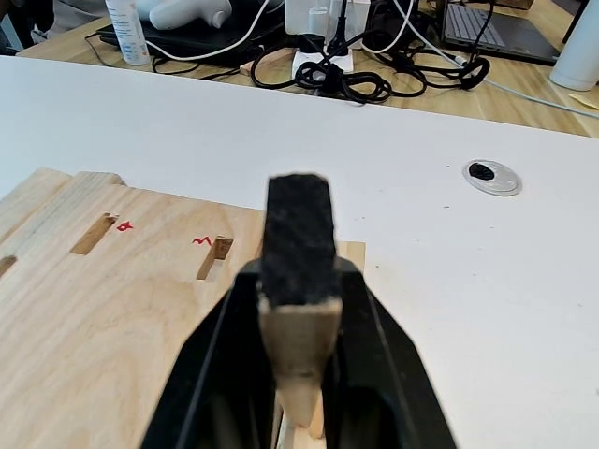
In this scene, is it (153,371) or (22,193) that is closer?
(153,371)

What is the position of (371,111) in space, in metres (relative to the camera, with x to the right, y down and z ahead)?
(0.095, -0.171, 0.375)

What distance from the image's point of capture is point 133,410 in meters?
0.131

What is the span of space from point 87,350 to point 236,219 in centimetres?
11.3

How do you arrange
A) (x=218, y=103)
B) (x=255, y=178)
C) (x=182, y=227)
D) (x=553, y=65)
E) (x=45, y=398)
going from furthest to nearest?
(x=553, y=65) → (x=218, y=103) → (x=255, y=178) → (x=182, y=227) → (x=45, y=398)

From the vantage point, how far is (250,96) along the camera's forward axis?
1.261ft

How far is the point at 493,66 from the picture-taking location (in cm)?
51.3

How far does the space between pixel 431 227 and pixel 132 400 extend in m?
0.243

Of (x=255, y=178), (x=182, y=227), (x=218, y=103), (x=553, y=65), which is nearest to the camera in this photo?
(x=182, y=227)

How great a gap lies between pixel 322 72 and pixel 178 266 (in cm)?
35.0

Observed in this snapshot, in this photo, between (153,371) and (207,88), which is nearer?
(153,371)

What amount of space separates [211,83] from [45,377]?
393 millimetres

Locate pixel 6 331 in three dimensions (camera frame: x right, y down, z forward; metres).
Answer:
(-0.158, 0.049, 0.150)

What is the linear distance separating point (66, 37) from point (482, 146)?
72.0cm

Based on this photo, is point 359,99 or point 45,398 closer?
point 45,398

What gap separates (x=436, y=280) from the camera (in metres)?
0.217

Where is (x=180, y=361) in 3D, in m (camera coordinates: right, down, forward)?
(-0.026, 0.026, 0.061)

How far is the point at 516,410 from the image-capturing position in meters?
0.164

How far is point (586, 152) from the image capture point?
33.8 cm

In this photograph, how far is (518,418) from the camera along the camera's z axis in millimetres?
162

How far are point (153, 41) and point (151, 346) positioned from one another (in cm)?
51.6

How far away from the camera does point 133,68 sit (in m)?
0.441

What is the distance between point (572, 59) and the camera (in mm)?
448
